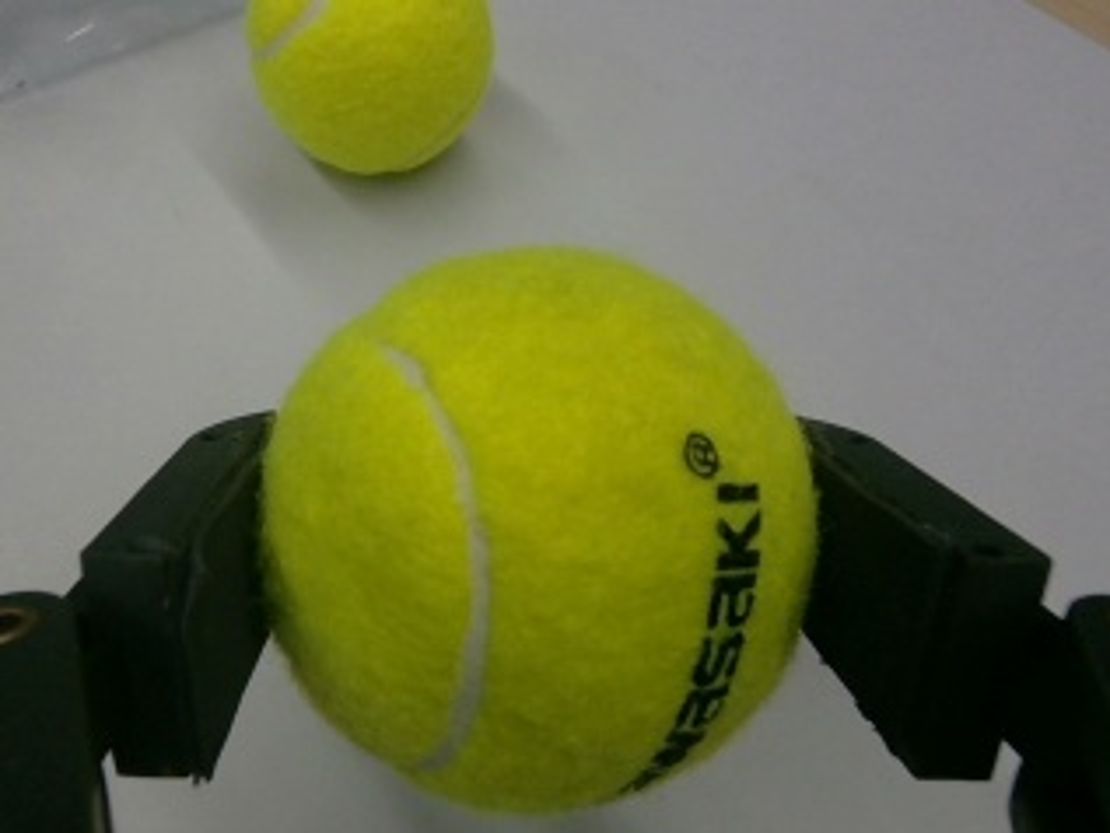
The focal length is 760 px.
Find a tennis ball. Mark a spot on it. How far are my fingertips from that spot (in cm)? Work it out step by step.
Where the fingertips would meet: pixel (521, 463), depth ≈ 11.2 cm
Tennis ball: pixel (537, 467), depth ≈ 6.8 cm
Ahead = object depth − fingertip depth = 6.8 − 11.2 = -4.4 cm
Right of the fingertips ≈ -0.2 cm
Down from the fingertips ≈ -0.2 cm
Distance = √(ahead² + right² + down²) = √((-4.4)² + (-0.2)² + (-0.2)²) = 4.4 cm
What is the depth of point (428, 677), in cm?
7.2
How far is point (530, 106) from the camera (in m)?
0.245
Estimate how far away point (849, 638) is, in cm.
8.2
